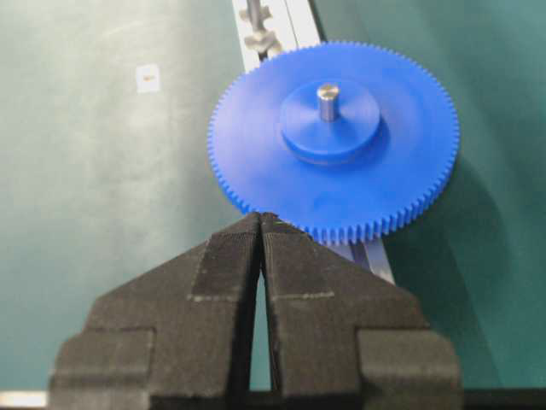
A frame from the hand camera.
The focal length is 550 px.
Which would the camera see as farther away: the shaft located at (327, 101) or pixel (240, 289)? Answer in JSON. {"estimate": "shaft located at (327, 101)"}
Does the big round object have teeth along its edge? Yes, it does.
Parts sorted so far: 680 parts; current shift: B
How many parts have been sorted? 680 parts.
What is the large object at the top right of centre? A blue gear.
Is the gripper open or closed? The gripper is closed.
